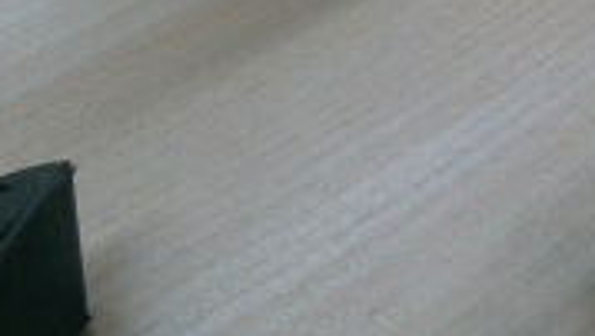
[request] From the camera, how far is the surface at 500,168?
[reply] 121 mm
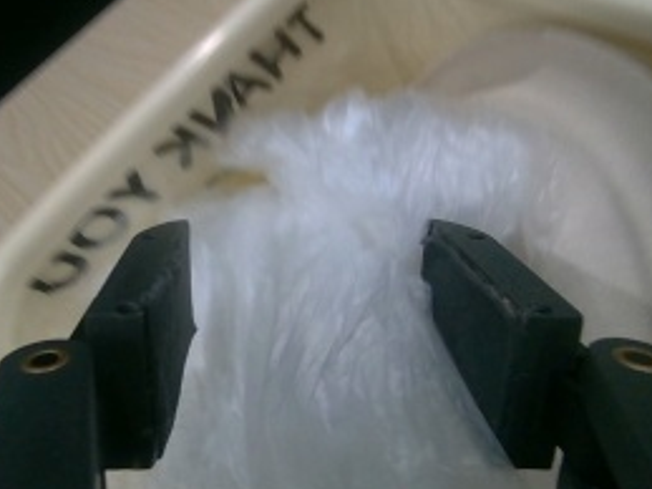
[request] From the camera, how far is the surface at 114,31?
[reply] 415 mm
